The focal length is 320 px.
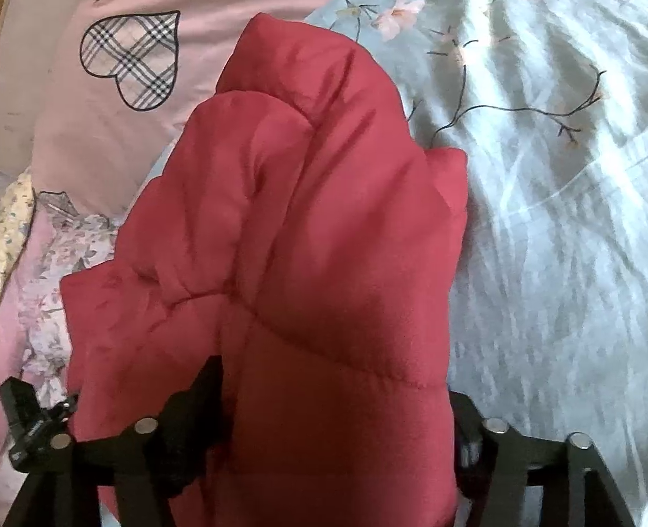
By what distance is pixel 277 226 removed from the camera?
101 millimetres

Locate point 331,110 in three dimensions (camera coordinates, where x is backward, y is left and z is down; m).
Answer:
(-0.110, -0.003, -0.057)

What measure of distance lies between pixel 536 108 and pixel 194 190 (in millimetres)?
183

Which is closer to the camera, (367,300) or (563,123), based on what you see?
(367,300)

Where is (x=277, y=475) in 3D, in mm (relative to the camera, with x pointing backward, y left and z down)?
(-71, 12, 56)

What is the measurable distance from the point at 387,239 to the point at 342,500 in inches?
2.60

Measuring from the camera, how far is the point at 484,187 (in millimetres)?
141

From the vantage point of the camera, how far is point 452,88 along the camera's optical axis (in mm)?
179

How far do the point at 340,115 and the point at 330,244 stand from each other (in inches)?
2.03

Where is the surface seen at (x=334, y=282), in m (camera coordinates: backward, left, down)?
(-0.081, -0.003, 0.005)

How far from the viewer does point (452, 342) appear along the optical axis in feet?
0.415

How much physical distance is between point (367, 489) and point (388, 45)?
0.334 meters

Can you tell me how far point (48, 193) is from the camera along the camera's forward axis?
61.2 centimetres

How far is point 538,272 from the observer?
10.9cm

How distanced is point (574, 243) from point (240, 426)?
0.456 ft

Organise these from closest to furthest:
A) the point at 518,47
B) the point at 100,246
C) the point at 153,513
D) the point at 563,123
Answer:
the point at 153,513, the point at 563,123, the point at 518,47, the point at 100,246

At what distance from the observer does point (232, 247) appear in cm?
12.1

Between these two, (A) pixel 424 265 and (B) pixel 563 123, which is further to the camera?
(B) pixel 563 123

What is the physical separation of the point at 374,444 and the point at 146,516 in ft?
0.173

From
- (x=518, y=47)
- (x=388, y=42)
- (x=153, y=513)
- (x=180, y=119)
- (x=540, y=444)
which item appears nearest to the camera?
(x=153, y=513)

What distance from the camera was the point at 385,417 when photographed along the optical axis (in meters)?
0.067

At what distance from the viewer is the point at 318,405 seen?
0.245ft

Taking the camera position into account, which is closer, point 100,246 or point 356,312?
point 356,312
